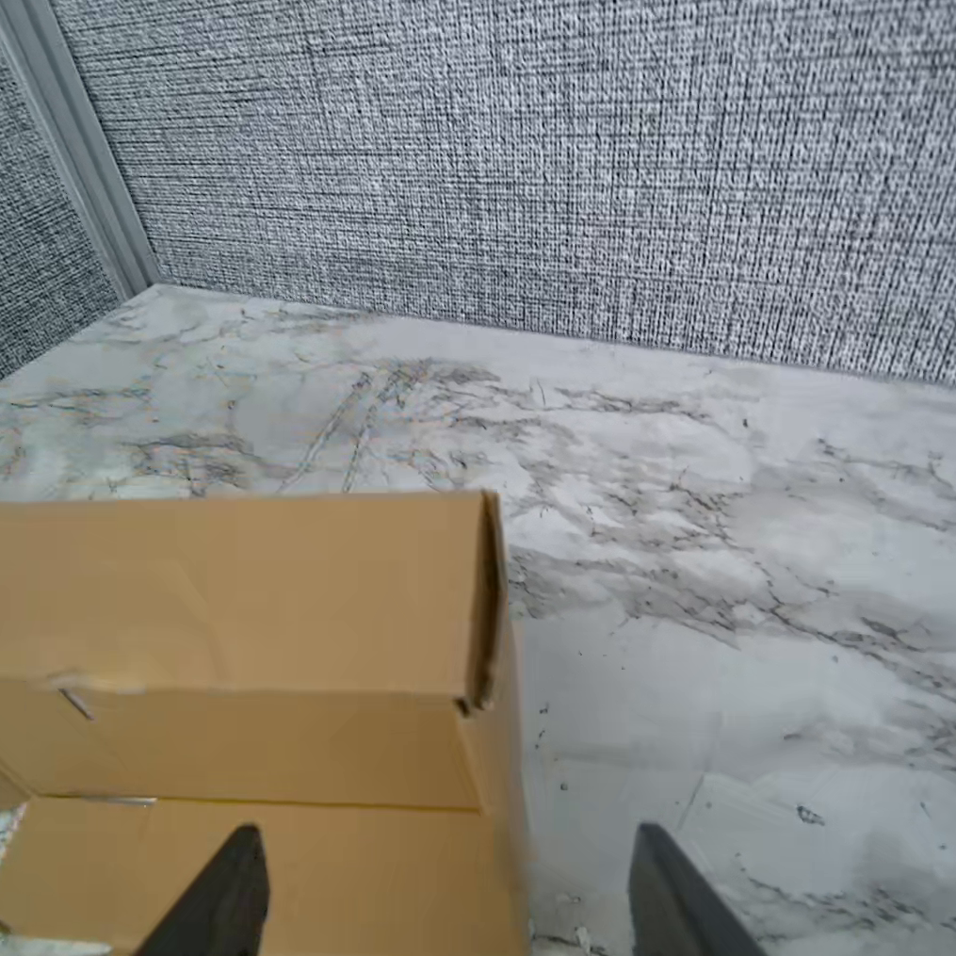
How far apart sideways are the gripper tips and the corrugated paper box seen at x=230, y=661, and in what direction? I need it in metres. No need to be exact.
0.04m left
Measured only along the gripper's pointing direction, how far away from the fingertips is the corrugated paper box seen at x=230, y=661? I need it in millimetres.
27mm
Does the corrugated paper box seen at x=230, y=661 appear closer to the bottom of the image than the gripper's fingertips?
no
